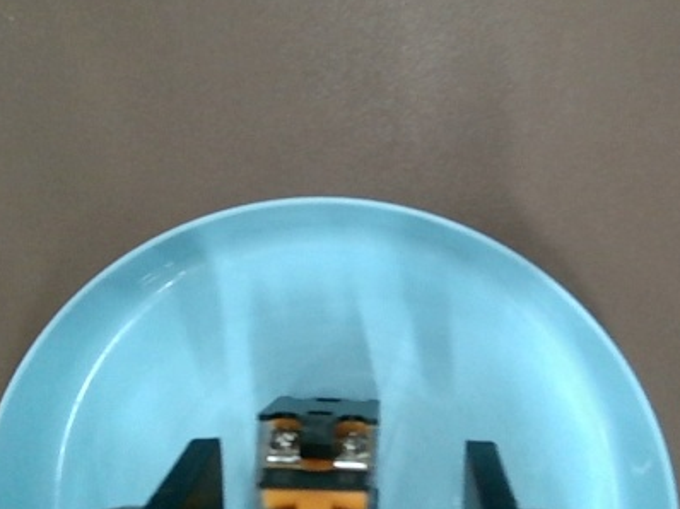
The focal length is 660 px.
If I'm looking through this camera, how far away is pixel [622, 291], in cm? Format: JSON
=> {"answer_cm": 18.4}
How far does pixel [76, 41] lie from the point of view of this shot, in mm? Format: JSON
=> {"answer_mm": 190}
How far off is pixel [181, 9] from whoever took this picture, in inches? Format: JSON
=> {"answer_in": 7.4}
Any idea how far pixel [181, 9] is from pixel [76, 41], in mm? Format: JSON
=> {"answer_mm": 31}
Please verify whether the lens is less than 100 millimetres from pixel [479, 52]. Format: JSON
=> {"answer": false}
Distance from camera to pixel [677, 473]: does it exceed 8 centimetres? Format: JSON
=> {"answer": true}
